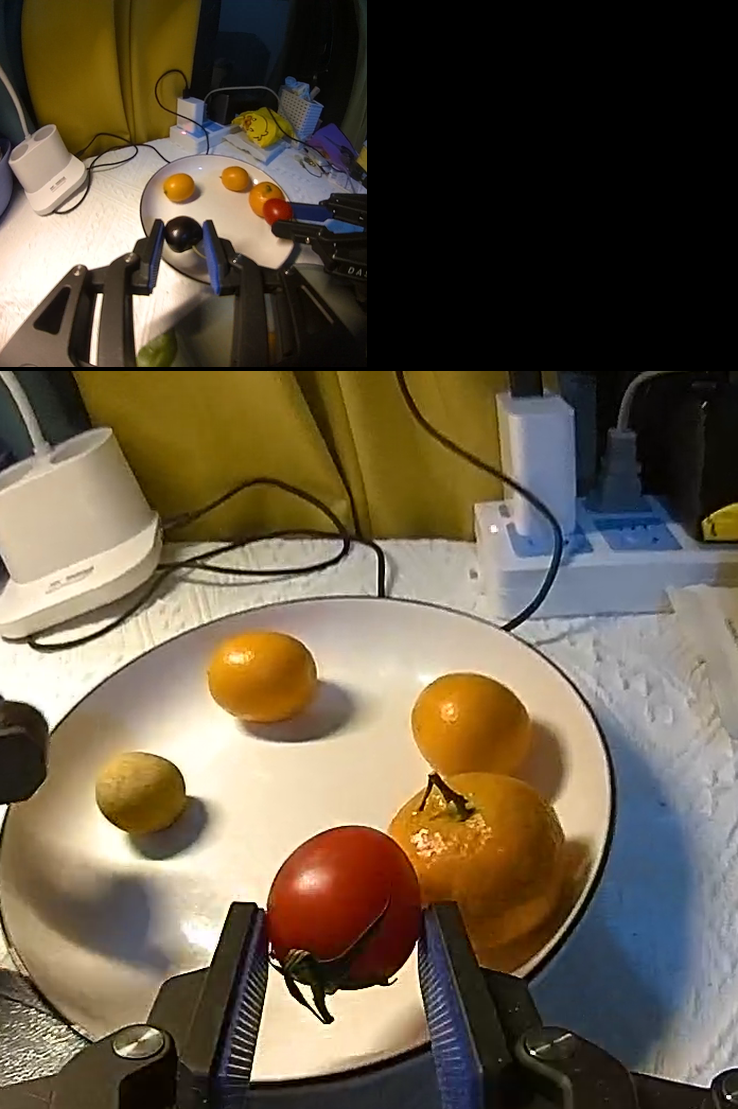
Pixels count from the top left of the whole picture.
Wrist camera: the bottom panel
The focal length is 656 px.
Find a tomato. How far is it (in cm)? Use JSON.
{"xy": [345, 909], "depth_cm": 11.1}
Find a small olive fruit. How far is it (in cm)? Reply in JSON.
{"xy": [141, 793], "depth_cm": 18.8}
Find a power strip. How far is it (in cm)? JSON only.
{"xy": [585, 565], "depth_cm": 24.7}
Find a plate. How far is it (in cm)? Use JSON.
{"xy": [97, 905], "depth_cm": 18.1}
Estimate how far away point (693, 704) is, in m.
0.211
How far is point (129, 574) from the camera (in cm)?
31.3
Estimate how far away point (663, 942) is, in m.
0.152
